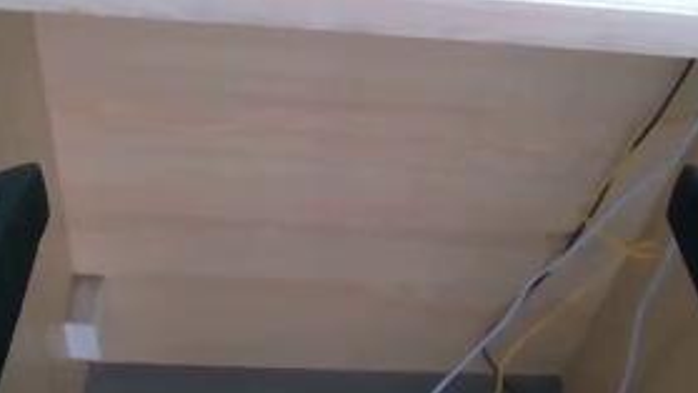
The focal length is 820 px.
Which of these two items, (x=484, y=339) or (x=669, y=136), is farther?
(x=484, y=339)

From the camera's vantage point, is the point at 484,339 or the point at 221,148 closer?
the point at 221,148

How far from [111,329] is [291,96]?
1.602ft

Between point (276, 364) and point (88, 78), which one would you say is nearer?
point (88, 78)

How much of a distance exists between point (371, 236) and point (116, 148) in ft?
1.109

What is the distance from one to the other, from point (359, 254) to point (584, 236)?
290 millimetres

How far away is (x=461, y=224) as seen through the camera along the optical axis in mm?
1062

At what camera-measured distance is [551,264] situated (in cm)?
112.2

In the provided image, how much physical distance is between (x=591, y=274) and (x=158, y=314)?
0.598 metres

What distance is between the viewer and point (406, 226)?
1.059m

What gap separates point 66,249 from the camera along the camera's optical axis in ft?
3.353

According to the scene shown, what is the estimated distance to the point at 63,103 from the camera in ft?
2.897

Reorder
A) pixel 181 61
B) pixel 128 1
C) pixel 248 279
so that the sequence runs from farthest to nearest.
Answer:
1. pixel 248 279
2. pixel 181 61
3. pixel 128 1

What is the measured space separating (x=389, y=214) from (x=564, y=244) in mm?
244

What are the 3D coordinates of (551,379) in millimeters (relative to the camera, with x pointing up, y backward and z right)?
(-288, -1312, 317)

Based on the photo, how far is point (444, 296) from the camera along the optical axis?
116.6 centimetres

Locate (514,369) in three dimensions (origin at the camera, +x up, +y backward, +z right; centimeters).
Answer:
(-26.9, -129.4, 25.5)

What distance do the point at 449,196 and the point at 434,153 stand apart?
76 millimetres

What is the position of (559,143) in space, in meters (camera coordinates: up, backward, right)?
(0.060, -0.978, 0.243)

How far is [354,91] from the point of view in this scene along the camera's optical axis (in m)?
0.902

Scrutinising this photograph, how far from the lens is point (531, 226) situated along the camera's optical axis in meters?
1.075

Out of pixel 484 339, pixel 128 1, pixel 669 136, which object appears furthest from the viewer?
pixel 484 339

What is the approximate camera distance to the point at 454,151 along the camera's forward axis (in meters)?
0.972
